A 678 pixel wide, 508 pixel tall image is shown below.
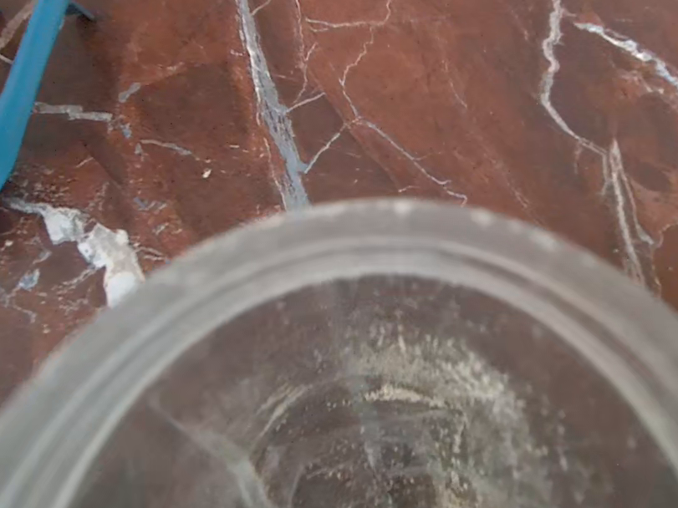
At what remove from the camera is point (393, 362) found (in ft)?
0.50

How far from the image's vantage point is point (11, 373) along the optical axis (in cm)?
16.3

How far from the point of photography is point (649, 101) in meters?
0.18

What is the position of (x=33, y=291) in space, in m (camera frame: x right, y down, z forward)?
(-0.084, 0.008, 0.169)

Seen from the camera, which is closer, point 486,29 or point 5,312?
point 5,312

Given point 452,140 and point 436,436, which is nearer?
point 436,436

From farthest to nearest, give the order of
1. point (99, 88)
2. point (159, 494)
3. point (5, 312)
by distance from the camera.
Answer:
point (99, 88)
point (5, 312)
point (159, 494)

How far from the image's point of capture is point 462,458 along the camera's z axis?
14.6 cm

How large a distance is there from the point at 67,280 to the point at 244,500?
0.07 meters

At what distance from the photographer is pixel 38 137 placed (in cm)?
18.3

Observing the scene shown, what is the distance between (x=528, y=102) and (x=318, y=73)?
0.239 ft

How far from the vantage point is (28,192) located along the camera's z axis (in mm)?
178

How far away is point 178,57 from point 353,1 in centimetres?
6.4

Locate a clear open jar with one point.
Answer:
(392,419)

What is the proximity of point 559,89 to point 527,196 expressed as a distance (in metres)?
0.04

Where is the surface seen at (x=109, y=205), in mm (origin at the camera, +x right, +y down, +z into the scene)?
(-67, -15, 176)

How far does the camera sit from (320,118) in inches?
7.19

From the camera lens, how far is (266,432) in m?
0.15
